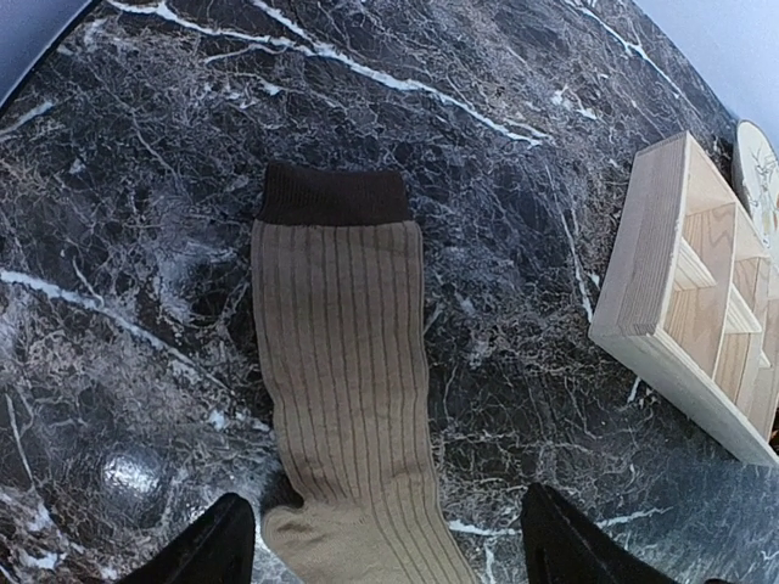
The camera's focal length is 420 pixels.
Prompt: In the camera image, which side of the gripper is the wooden tray seen at (688, 304) on: left or right? Format: JSON
Response: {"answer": "right"}

Prompt: Taking the wooden tray seen at (688, 304) as the fixed target, in which direction, right or left, must the sock seen at (336, 240) travel within the frame? Format: JSON
Response: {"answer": "right"}

Prompt: moving the gripper 80 millimetres forward: do the fingertips end up past the sock seen at (336, 240)? Format: JSON
Response: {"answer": false}

